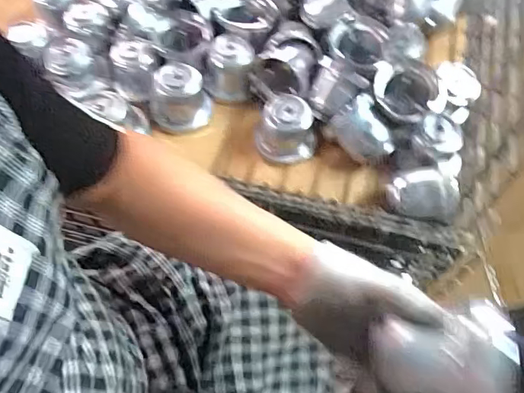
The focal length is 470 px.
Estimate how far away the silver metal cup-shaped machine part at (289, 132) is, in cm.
68.4
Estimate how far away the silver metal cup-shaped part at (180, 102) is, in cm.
70.1
